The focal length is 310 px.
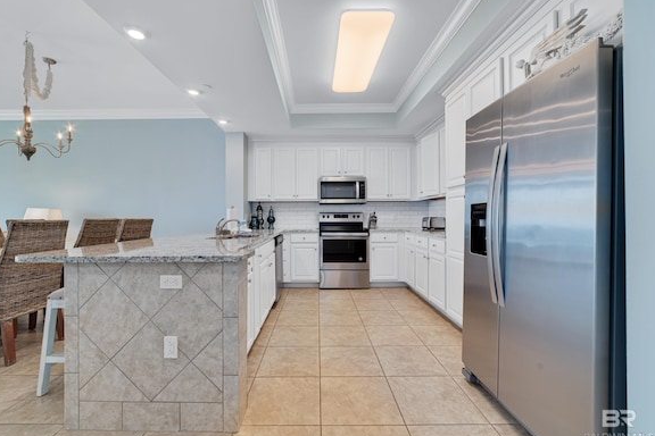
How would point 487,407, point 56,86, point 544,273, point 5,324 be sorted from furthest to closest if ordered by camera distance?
point 56,86
point 5,324
point 487,407
point 544,273

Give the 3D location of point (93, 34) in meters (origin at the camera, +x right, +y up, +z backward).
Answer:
(-2.23, 1.75, -2.86)

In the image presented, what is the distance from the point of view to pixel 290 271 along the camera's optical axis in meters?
4.75

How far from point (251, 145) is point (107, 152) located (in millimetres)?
2361

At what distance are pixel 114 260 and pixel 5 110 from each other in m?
5.73

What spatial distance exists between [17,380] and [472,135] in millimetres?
3486

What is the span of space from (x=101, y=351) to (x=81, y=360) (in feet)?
0.39

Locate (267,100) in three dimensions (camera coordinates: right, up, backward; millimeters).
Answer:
(-660, 1289, -3363)

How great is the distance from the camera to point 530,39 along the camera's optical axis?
79.7 inches

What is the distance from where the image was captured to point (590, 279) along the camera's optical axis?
1.19 meters

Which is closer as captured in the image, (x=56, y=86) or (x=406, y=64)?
(x=406, y=64)

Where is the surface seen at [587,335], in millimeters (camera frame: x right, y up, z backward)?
(976, -444, -1201)

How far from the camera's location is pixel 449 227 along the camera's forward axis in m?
3.15

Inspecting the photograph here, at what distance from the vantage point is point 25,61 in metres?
3.25

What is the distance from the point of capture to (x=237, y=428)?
1.59m

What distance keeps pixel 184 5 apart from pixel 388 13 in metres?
1.49

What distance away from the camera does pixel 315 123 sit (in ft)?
14.7

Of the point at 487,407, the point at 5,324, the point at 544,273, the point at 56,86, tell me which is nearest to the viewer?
the point at 544,273

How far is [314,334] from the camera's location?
294cm

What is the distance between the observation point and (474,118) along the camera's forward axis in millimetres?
2015

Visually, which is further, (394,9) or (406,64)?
(406,64)

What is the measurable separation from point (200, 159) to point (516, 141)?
4601 millimetres

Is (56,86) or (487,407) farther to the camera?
(56,86)
